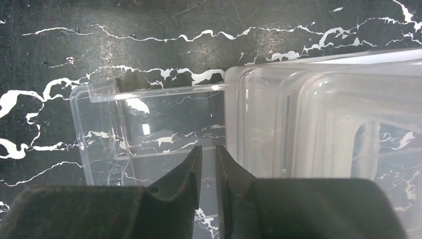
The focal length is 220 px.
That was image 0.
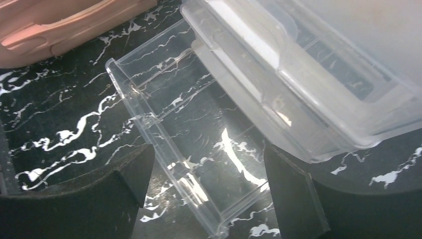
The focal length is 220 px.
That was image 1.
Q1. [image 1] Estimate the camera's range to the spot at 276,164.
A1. 12.1 centimetres

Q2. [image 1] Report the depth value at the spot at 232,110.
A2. 29.2 centimetres

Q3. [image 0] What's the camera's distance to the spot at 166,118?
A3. 21.1 centimetres

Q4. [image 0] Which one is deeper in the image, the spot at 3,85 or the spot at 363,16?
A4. the spot at 363,16

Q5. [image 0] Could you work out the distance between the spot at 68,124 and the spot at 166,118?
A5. 9.1 centimetres

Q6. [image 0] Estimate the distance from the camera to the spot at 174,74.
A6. 20.2 centimetres

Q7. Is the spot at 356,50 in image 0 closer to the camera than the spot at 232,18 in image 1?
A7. no

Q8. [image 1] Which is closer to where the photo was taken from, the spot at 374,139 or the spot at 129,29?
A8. the spot at 374,139

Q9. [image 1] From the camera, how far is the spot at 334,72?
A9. 14.5 centimetres

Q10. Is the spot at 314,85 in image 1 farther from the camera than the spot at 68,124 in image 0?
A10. no

